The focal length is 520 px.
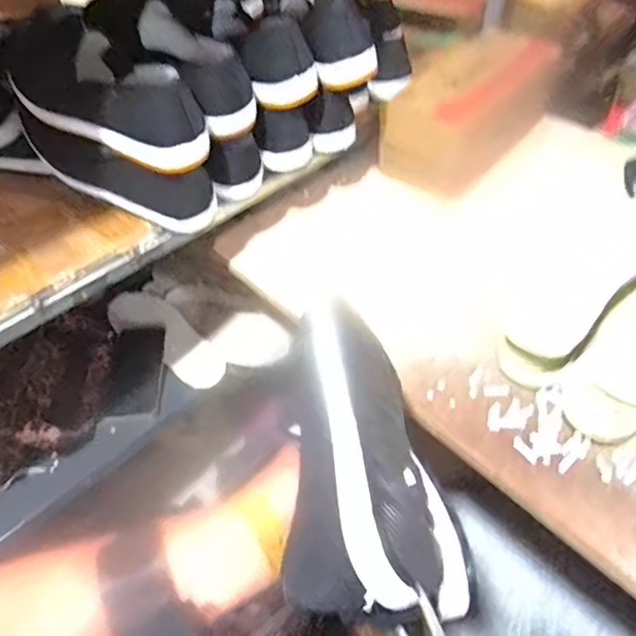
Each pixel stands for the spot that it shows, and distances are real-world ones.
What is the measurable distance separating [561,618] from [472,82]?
2.886 ft

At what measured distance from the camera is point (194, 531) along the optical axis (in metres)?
0.298

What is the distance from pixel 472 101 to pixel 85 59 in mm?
482

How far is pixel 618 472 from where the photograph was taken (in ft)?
1.508

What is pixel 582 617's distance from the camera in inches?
34.72

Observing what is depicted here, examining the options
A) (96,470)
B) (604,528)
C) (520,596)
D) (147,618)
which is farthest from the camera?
(520,596)

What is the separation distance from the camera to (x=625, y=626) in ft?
2.840

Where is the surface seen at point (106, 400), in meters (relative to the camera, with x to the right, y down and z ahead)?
(-0.318, 0.125, 0.783)

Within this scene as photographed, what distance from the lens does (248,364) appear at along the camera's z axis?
82.2cm

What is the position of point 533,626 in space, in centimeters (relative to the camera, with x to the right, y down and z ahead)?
(36.2, 51.8, 87.2)

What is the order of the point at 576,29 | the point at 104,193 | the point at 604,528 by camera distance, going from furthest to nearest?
1. the point at 576,29
2. the point at 104,193
3. the point at 604,528

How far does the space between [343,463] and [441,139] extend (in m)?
0.581

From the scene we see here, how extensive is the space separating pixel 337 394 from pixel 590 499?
0.937 feet

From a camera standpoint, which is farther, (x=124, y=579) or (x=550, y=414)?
(x=550, y=414)

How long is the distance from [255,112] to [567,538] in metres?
0.523

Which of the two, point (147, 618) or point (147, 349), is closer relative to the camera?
point (147, 618)

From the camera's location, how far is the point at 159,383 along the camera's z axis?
31.04 inches

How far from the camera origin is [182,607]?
0.278m

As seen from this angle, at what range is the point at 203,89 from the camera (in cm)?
52.6

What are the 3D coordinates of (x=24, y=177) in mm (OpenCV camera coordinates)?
(-380, -183, 674)

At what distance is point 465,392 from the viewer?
524 mm

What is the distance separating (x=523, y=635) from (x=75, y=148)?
100.3cm

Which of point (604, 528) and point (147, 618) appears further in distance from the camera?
point (604, 528)
